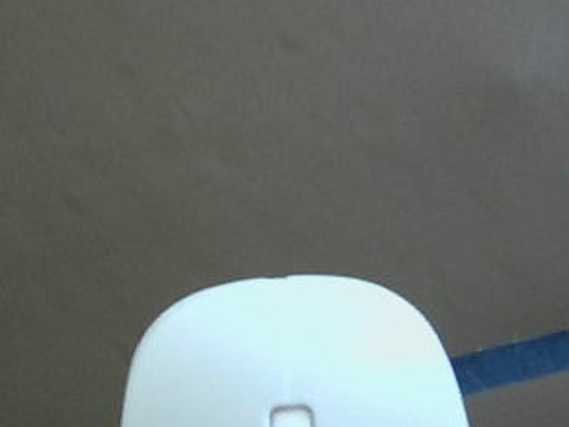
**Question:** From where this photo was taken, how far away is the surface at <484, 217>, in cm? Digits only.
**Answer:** 22.6

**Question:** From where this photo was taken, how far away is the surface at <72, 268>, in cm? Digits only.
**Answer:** 21.3

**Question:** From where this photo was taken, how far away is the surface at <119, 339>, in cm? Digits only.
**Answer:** 21.3

